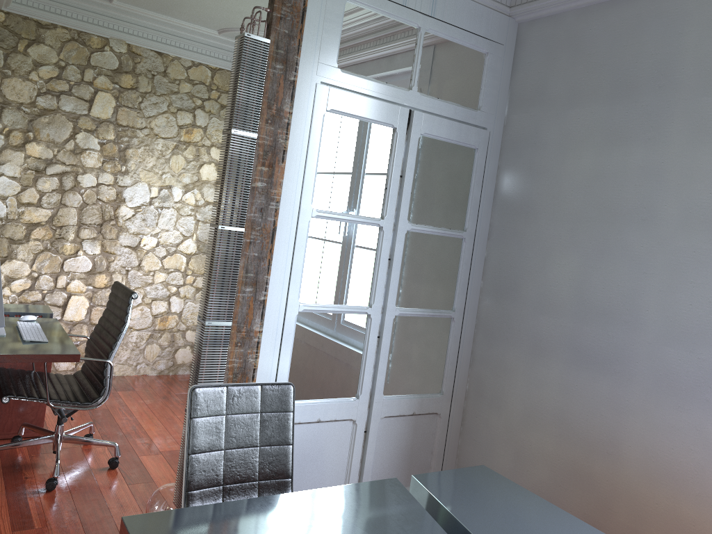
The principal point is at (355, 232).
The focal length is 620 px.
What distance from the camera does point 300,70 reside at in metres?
2.67

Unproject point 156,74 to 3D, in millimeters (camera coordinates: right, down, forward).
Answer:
(-1687, -1337, 5214)

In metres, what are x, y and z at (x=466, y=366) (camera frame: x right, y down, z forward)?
(0.61, 0.74, 3.39)

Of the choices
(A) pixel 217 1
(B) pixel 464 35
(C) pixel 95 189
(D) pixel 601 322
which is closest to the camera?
(D) pixel 601 322

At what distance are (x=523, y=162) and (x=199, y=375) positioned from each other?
193 centimetres

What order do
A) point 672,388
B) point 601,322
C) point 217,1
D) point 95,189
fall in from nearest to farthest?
point 672,388 → point 601,322 → point 217,1 → point 95,189

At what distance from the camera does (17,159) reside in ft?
15.4

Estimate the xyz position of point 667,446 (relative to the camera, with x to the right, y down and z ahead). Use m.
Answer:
(1.24, 0.85, 2.46)

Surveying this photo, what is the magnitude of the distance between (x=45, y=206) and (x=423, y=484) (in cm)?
389

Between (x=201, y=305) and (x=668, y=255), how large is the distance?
1.95 m

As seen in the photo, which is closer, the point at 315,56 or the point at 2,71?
the point at 315,56

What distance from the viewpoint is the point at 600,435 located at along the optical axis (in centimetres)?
270

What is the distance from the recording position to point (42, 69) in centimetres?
474

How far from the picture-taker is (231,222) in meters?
2.54

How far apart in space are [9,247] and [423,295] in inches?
134

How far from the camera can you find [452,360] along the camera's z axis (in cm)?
332

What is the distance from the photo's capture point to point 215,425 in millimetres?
2237

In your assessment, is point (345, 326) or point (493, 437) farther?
point (493, 437)

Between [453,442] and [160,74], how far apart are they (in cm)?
380

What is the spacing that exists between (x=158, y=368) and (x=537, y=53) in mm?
4094

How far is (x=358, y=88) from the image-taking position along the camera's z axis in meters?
2.84

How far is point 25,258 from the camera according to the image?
479 centimetres

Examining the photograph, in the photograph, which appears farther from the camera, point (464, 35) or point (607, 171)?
point (464, 35)
